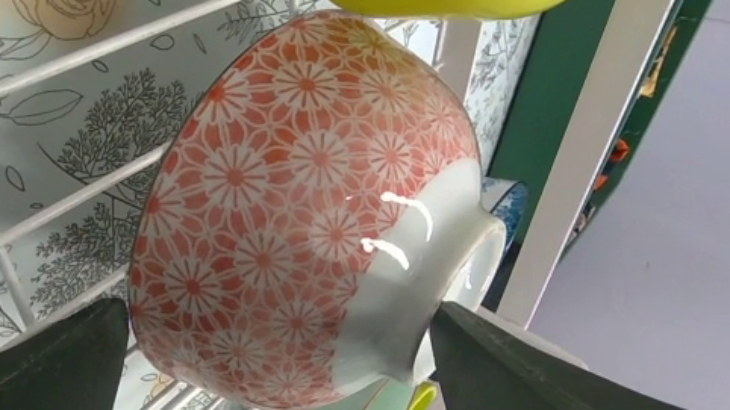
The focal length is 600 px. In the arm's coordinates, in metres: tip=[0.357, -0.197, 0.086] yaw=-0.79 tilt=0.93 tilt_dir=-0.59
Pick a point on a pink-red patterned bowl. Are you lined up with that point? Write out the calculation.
Pink-red patterned bowl: pixel (312, 223)
Spot straight below the gripper: (276, 314)
Gap right in the image ~ -0.003 m
Gap up in the image ~ 0.037 m
Image right, in the arm's axes = (cos(yaw), sin(yaw)) = (cos(-0.79), sin(-0.79)) = (0.704, -0.710)
Image up, in the arm's axes = (-sin(yaw), cos(yaw)) = (0.710, 0.704)
Move = gap right * image right + gap up * image up = -0.003 * (0.704, -0.710) + 0.037 * (0.710, 0.704) = (0.024, 0.028) m
Goal = tip + move = (0.357, -0.197) + (0.024, 0.028) = (0.381, -0.169) m
Distance to move = sqrt(0.024**2 + 0.028**2) = 0.037 m
Lined up (within 0.02 m)? 0.037 >= 0.02, so no
